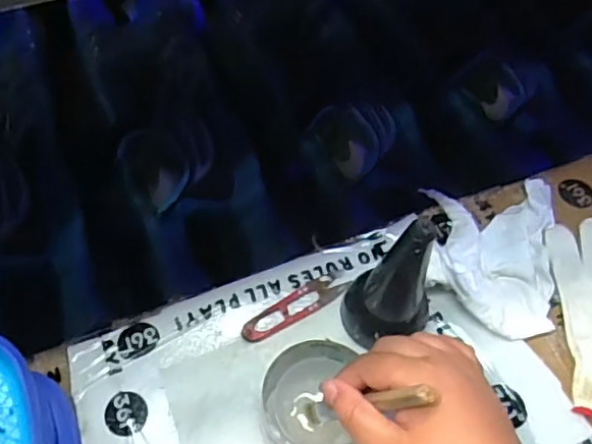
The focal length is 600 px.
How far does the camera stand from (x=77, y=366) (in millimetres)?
465

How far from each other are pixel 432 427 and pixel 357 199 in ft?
1.05

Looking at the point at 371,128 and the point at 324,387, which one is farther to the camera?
the point at 371,128

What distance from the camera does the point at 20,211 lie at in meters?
0.57

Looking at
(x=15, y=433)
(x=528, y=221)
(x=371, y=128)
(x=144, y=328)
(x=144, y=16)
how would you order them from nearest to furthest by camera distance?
(x=15, y=433), (x=144, y=328), (x=528, y=221), (x=371, y=128), (x=144, y=16)

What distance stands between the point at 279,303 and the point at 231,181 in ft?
0.57

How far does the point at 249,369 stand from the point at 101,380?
0.12m

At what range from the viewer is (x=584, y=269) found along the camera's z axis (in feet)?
1.78

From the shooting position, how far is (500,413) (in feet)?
1.16

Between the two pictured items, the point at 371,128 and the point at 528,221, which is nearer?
the point at 528,221

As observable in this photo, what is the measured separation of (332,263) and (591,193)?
0.889 feet

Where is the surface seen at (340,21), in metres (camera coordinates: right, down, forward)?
(0.059, -0.267, 0.801)

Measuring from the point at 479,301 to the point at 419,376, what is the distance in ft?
0.59

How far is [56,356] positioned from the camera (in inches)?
18.63

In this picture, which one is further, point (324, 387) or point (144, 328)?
point (144, 328)

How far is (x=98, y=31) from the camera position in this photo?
759 millimetres

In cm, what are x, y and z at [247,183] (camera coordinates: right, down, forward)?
(-5.2, -4.0, 62.8)

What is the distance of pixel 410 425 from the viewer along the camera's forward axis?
33.4cm

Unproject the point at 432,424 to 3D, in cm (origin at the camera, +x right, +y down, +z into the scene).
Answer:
(7.4, 10.9, 32.8)

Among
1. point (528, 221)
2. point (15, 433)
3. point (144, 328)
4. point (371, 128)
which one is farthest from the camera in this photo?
point (371, 128)

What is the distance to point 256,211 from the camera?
62.3cm

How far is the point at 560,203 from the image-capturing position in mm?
588

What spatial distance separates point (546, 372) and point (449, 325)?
0.264ft
